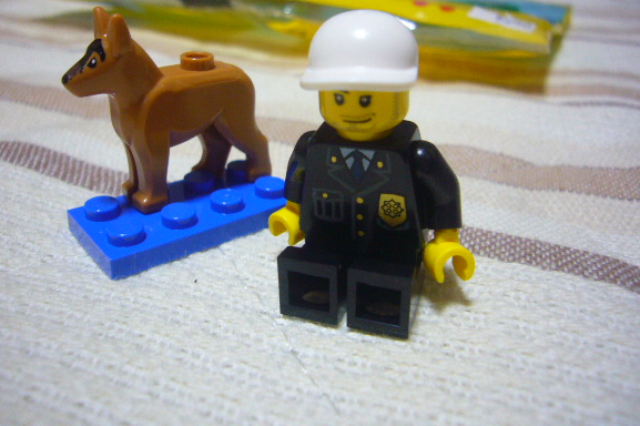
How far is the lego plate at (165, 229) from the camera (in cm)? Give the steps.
Edges: (82, 247), (281, 179)
Real size: about 3.2 cm
Size in pixels = sqrt((281 - 82)^2 + (247 - 179)^2) = 210 px
Focal length: about 570 px
Depth = focal length * real size / size in pixels = 570 * 3.2 / 210 = 8.7 cm
